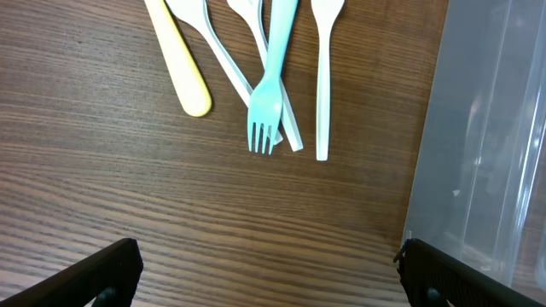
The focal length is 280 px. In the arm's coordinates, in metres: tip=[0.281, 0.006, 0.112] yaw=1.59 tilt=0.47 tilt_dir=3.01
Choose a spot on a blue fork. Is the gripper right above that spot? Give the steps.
Blue fork: at (266, 97)
Where the gripper would land: (259, 197)
Error right in the picture ≈ 0.003 m
Error up in the picture ≈ 0.076 m
Picture right, in the arm's axes = (cos(yaw), sin(yaw)) = (cos(1.59), sin(1.59)) = (-0.019, 1.000)
Picture up, in the arm's axes = (-sin(yaw), cos(yaw)) = (-1.000, -0.019)
Move = error right · picture right + error up · picture up = 0.003 · (-0.019, 1.000) + 0.076 · (-1.000, -0.019) = (-0.076, 0.002) m
Goal = tip + move = (0.281, 0.006) + (-0.076, 0.002) = (0.205, 0.008) m
Distance to move = √((-0.076)² + 0.002²) = 0.076 m
Lined up (within 0.02 m)? 0.076 ≥ 0.02, so no
